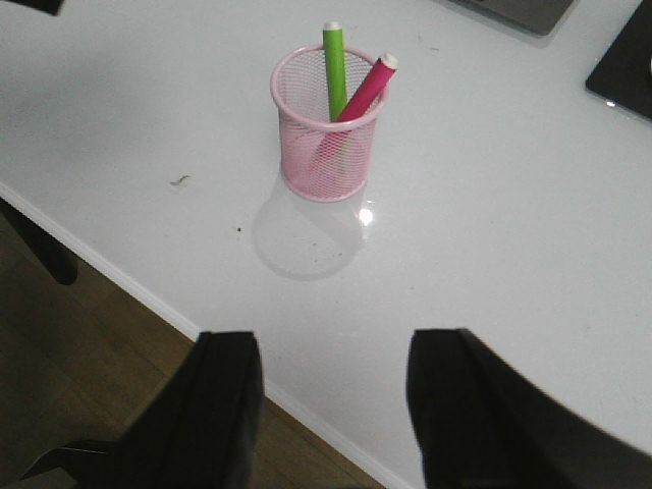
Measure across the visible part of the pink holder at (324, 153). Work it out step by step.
Real size ≈ 7.5 cm
Edges: (279, 113), (372, 136)
Size in the image = √((372 − 279)² + (136 − 113)²) = 96 px
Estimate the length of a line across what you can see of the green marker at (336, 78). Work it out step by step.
Real size ≈ 6.9 cm
Edges: (331, 21), (339, 113)
Size in the image = √((339 − 331)² + (113 − 21)²) = 92 px
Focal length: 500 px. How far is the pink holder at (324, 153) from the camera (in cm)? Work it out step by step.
Depth = focal length × real size ÷ size in the image = 500 × 7.5 ÷ 96 = 39.1 cm
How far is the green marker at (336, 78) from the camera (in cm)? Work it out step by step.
Depth = focal length × real size ÷ size in the image = 500 × 6.9 ÷ 92 = 37.5 cm
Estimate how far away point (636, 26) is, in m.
0.58
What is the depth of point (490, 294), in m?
0.40
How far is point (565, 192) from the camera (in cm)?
45.9
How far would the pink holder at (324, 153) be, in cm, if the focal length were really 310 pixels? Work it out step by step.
Depth = focal length × real size ÷ size in the image = 310 × 7.5 ÷ 96 = 24.2 cm
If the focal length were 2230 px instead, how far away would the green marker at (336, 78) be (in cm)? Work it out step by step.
Depth = focal length × real size ÷ size in the image = 2230 × 6.9 ÷ 92 = 167.2 cm
